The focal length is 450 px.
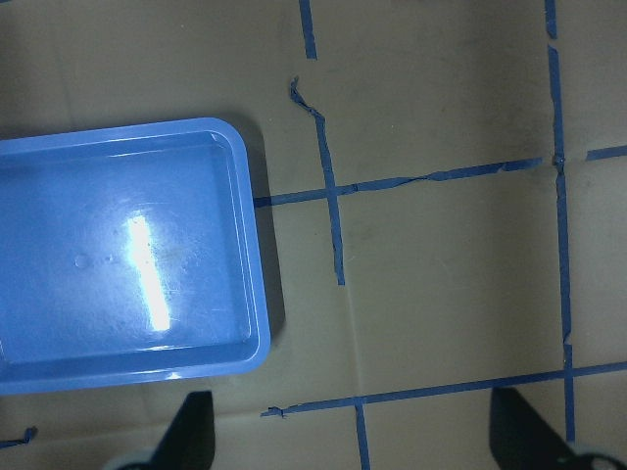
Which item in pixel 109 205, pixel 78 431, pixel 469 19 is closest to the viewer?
pixel 469 19

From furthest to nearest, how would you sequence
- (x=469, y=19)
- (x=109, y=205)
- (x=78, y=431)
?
(x=78, y=431) → (x=109, y=205) → (x=469, y=19)

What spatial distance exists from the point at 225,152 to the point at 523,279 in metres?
0.347

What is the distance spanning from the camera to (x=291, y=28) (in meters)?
0.450

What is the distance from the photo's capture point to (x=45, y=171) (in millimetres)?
473

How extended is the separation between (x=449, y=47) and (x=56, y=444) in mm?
623

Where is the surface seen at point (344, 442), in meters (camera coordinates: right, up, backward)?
(0.029, -0.245, -0.527)

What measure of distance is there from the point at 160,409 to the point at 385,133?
0.400m

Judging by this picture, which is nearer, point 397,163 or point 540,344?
point 397,163

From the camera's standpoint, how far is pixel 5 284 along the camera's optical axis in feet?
1.624

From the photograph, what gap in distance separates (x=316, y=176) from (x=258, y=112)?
0.089 m

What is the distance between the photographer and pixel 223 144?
456 millimetres

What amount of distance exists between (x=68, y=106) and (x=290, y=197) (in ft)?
0.808

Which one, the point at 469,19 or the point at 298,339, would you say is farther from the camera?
the point at 298,339

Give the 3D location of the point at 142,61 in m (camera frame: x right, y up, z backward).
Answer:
(-0.178, 0.172, -0.456)

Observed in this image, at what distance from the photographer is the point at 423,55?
1.488ft

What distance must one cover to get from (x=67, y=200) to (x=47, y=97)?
0.349ft

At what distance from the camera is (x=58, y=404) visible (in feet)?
1.709

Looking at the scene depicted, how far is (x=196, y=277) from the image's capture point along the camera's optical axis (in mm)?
492

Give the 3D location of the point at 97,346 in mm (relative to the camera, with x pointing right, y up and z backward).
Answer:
(-249, -128, -507)

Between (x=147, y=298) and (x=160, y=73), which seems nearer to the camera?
(x=160, y=73)

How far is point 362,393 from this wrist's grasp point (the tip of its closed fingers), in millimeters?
380

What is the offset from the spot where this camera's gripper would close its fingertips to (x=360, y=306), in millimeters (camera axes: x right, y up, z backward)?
(34, -23, -339)

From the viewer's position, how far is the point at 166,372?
0.484 metres

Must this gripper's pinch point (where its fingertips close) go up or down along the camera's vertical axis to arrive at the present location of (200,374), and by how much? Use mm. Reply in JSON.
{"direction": "down", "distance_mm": 92}

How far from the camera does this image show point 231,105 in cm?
46.3

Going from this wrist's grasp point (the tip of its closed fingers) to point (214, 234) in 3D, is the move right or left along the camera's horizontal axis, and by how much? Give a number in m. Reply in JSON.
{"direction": "left", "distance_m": 0.123}
